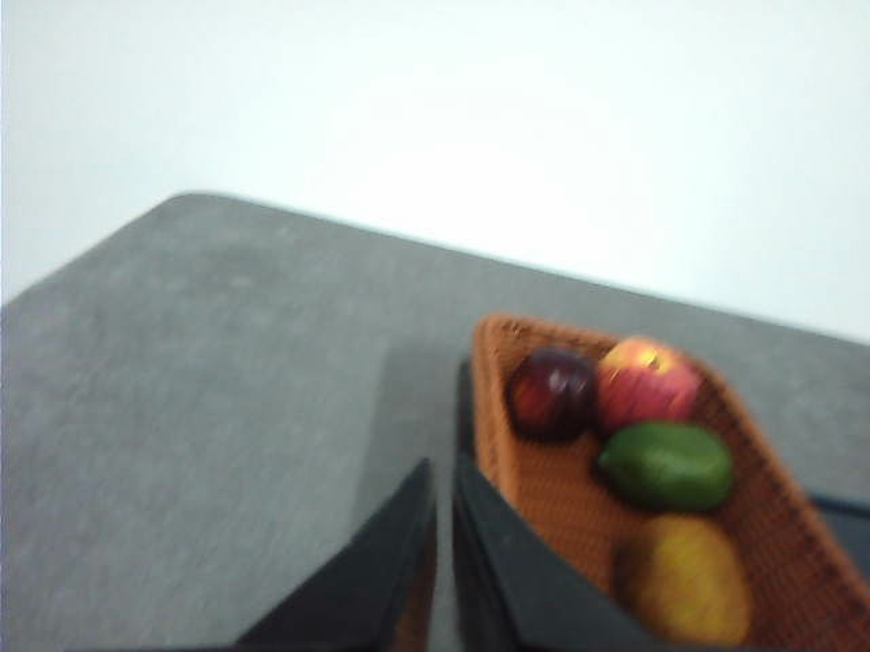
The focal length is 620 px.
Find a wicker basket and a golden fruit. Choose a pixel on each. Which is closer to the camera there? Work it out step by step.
Wicker basket: at (544, 504), depth ~ 37.7 cm
Golden fruit: at (687, 577), depth ~ 29.0 cm
Depths: 29.0 < 37.7
Answer: golden fruit
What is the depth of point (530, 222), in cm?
74.4
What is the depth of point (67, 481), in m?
0.319
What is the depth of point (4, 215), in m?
0.726
